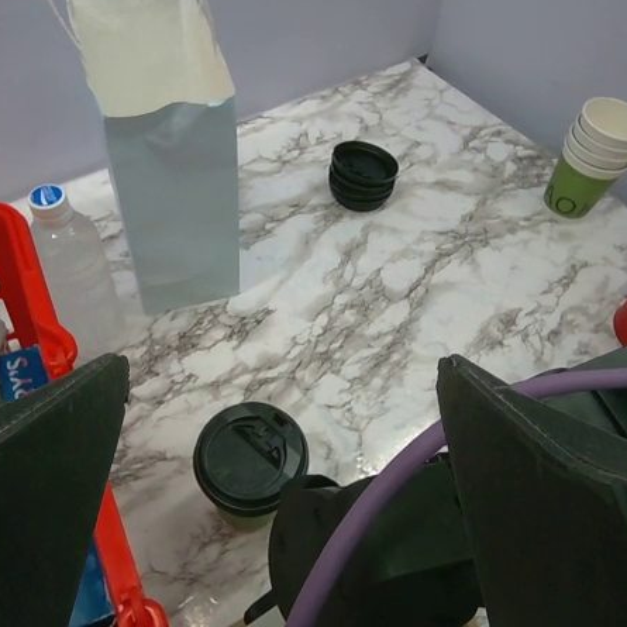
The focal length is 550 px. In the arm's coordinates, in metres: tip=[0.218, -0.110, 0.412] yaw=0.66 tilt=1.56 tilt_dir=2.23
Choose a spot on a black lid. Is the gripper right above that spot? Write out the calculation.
Black lid: at (251, 450)
Going straight down, the gripper lands at: (251, 618)
Error right in the picture ≈ -0.008 m
Error up in the picture ≈ 0.097 m
Picture right, in the arm's axes = (cos(yaw), sin(yaw)) = (cos(0.66), sin(0.66)) = (0.790, 0.613)
Picture up, in the arm's axes = (-sin(yaw), cos(yaw)) = (-0.613, 0.790)
Move = error right · picture right + error up · picture up = -0.008 · (0.790, 0.613) + 0.097 · (-0.613, 0.790) = (-0.066, 0.072) m
Target = tip + move = (0.218, -0.110) + (-0.066, 0.072) = (0.152, -0.038) m
Distance to move = √((-0.066)² + 0.072²) = 0.098 m
Lined up (within 0.02 m)? 0.098 ≥ 0.02, so no
